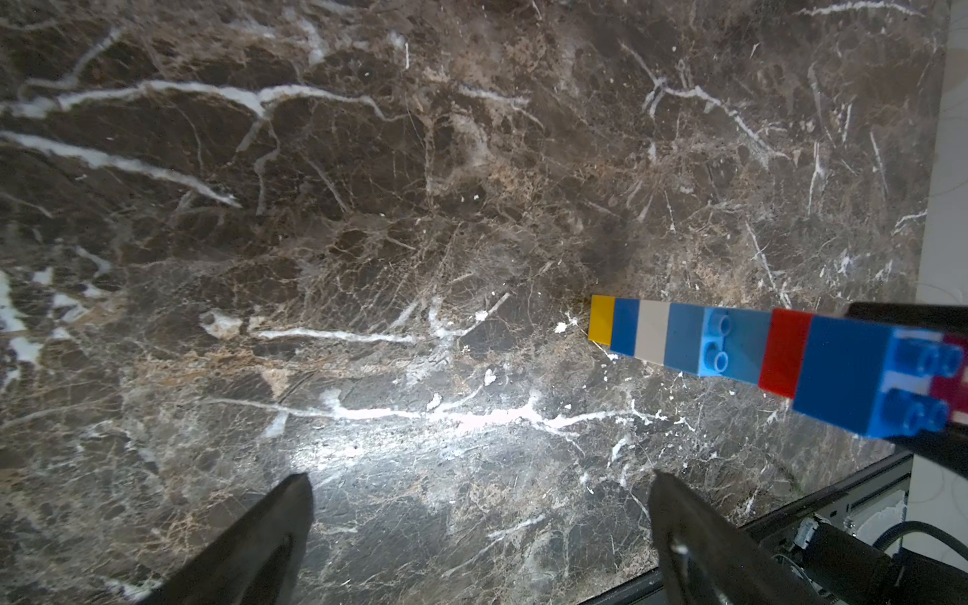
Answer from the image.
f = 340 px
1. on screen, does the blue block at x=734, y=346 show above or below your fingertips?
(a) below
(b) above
(b)
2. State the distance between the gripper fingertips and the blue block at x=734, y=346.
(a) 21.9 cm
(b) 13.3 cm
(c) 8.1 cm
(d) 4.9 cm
(b)
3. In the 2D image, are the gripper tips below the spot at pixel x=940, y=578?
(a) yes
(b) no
(b)
